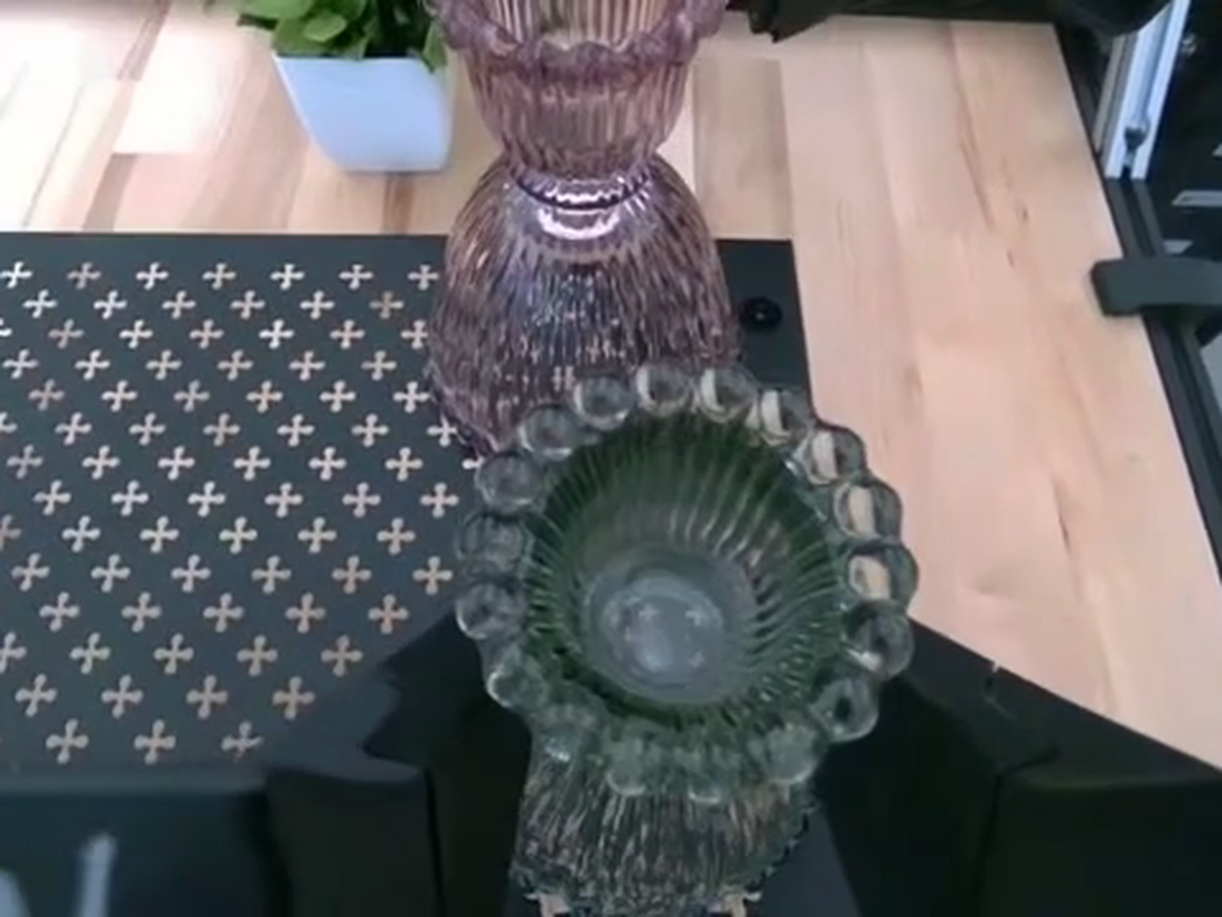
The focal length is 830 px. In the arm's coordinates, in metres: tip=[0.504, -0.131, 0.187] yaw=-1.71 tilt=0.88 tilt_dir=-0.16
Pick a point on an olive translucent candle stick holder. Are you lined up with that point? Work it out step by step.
Olive translucent candle stick holder: at (675, 574)
Where the gripper would land if lowered straight down: (666, 610)
Offset right in the picture ≈ -0.003 m
Offset up in the picture ≈ -0.009 m, after correcting for the viewing angle (in raw pixels, the point is above the landing spot)
Picture right, in the arm's axes = (cos(yaw), sin(yaw)) = (cos(-1.71), sin(-1.71)) = (-0.139, -0.990)
Picture up, in the arm's axes = (-sin(yaw), cos(yaw)) = (0.990, -0.139)
Move = offset right × picture right + offset up × picture up = -0.003 × (-0.139, -0.990) + (-0.009) × (0.990, -0.139) = (-0.008, 0.004) m
Goal = tip + move = (0.504, -0.131) + (-0.008, 0.004) = (0.496, -0.127) m
Distance to move = √((-0.008)² + 0.004²) = 0.009 m
Lined up (within 0.02 m)? 0.009 < 0.02, so yes
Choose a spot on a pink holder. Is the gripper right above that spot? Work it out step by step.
Pink holder: at (581, 230)
Where the gripper would land if lowered straight down: (666, 610)
Offset right in the picture ≈ -0.011 m
Offset up in the picture ≈ 0.059 m
Picture right, in the arm's axes = (cos(yaw), sin(yaw)) = (cos(-1.71), sin(-1.71)) = (-0.139, -0.990)
Picture up, in the arm's axes = (-sin(yaw), cos(yaw)) = (0.990, -0.139)
Move = offset right × picture right + offset up × picture up = -0.011 × (-0.139, -0.990) + 0.059 × (0.990, -0.139) = (0.060, 0.003) m
Goal = tip + move = (0.504, -0.131) + (0.060, 0.003) = (0.564, -0.128) m
Distance to move = √(0.060² + 0.003²) = 0.060 m
Lined up (within 0.02 m)? 0.060 ≥ 0.02, so no
